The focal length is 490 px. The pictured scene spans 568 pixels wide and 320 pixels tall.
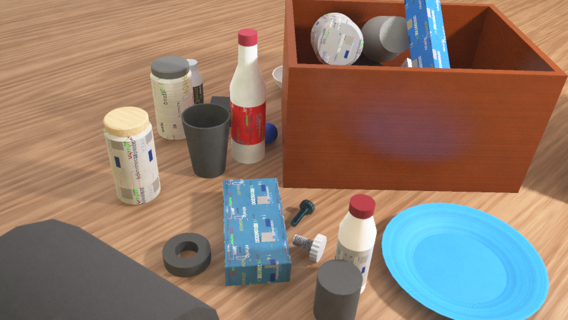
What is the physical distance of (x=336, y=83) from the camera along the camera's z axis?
0.701m

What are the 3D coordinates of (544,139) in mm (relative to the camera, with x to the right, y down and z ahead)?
(516, -41, 968)

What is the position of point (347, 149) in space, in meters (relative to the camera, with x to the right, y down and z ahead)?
(0.100, -0.017, 0.770)

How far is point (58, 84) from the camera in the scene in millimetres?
1069

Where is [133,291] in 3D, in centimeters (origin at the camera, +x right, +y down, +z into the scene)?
(-7.8, 6.8, 25.2)

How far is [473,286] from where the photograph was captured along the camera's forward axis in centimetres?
65.9

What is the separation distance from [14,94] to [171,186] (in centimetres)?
47.4

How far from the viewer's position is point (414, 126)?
2.446ft

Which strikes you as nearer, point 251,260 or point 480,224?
point 251,260

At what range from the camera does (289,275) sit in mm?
650

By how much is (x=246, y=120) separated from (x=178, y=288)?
1.797 ft

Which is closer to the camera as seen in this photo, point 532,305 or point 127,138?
point 532,305

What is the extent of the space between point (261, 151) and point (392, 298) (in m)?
0.348

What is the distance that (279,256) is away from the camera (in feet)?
2.112

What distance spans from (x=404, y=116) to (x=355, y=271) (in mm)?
265

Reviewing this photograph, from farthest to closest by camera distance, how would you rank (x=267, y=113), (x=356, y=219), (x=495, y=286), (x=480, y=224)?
(x=267, y=113) > (x=480, y=224) > (x=495, y=286) > (x=356, y=219)

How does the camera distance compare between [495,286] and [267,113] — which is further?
[267,113]

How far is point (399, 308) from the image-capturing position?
630 mm

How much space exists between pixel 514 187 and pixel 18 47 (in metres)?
1.162

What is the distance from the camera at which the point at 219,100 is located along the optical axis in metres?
0.966

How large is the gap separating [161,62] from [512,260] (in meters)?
0.644

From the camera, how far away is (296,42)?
0.967 metres

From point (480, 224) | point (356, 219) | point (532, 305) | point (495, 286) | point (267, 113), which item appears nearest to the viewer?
point (356, 219)
